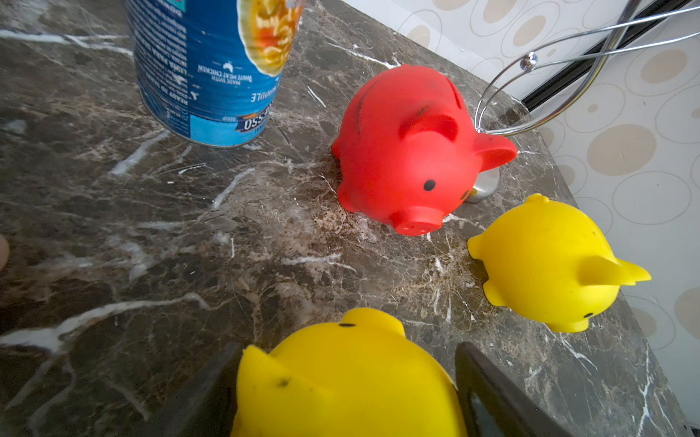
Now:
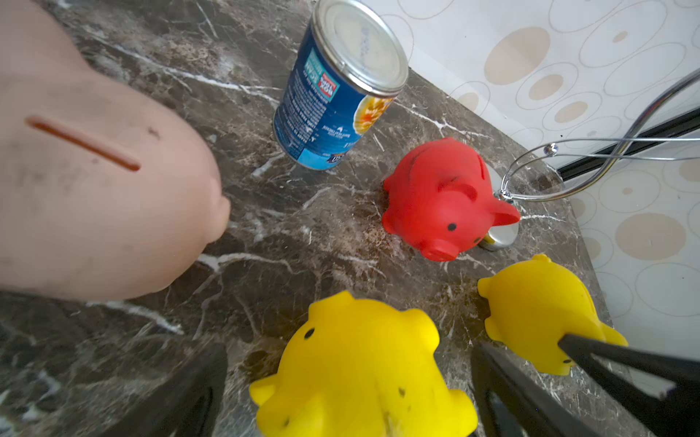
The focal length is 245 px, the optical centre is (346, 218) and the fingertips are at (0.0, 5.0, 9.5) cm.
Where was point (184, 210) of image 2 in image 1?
out of view
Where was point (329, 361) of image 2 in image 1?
out of view
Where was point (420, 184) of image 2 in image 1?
[376, 134]
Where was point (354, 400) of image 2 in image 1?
out of view
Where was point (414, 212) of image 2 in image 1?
[376, 175]
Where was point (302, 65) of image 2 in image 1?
out of view
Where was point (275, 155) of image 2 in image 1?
[151, 136]
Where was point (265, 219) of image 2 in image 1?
[147, 238]
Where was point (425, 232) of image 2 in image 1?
[395, 199]
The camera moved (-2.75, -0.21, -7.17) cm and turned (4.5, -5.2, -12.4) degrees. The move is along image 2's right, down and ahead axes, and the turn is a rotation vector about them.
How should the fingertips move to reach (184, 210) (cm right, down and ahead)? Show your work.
Same point in image 1: out of view, so can't triangulate
Depth by eye ≈ 11.1 cm
Right of the camera = (x - centre x) · depth / focal length = (184 - 346) · 11.1 / 245 = -7.3 cm
Down from the camera = (y - centre y) · depth / focal length = (210 - 218) · 11.1 / 245 = -0.4 cm
Offset = (right, down, depth) - fingertips = (-7.3, -0.4, 11.1) - (0.0, 5.0, 9.5) = (-7.3, -5.4, 1.6) cm
Would closing now pinch that exact spot? no
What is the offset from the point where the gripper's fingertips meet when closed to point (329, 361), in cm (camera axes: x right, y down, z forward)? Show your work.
Same point in image 1: out of view, so can't triangulate
Depth by eye ≈ 13.1 cm
Right of the camera ≈ -1.0 cm
Down from the camera ≈ 7.2 cm
Offset = (right, down, depth) - fingertips = (-1.0, 7.2, 13.1) - (0.0, 5.0, 9.5) = (-1.0, 2.2, 3.6) cm
Would closing now pinch that exact spot? no
